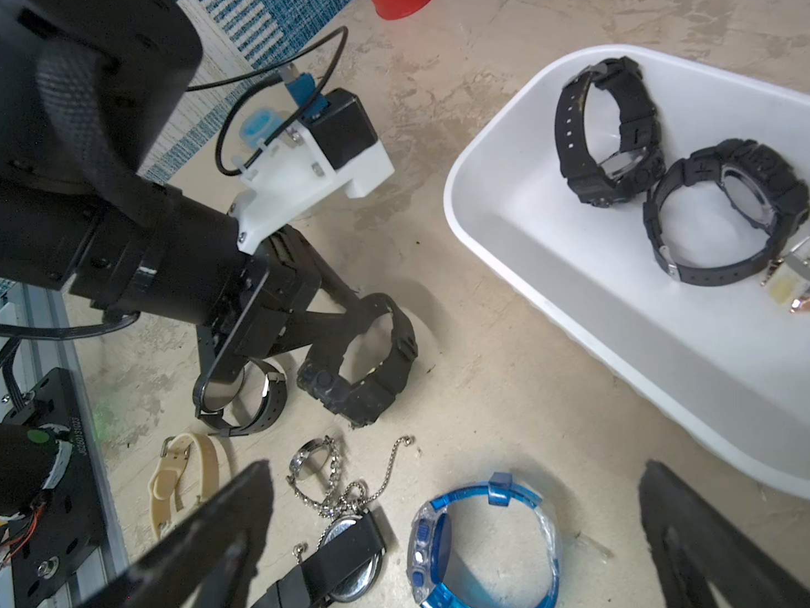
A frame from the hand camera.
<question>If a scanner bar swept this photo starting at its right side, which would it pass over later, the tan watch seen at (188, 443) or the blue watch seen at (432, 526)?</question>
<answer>the tan watch</answer>
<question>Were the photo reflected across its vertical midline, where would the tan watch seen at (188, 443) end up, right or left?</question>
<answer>right</answer>
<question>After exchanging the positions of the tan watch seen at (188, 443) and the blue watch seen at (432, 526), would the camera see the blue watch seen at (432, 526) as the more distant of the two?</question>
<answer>yes</answer>
